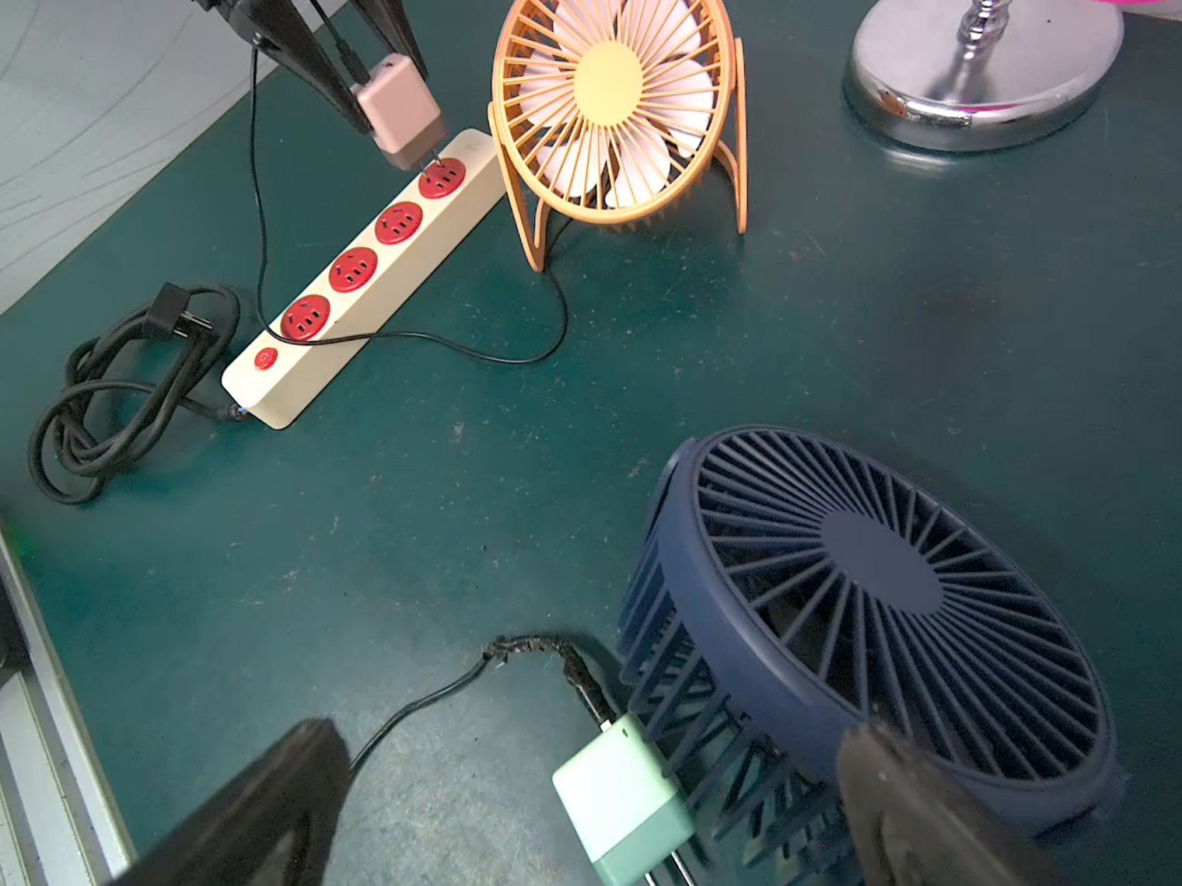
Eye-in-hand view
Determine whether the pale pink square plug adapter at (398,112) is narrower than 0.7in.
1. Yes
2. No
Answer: 2
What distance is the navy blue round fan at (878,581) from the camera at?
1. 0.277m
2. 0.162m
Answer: 2
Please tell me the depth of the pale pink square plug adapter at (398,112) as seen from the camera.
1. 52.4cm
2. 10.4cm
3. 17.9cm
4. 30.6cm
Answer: 4
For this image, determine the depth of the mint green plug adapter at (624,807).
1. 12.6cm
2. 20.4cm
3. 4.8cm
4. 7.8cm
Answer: 2
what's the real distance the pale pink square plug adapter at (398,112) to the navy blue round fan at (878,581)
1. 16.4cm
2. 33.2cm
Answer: 2
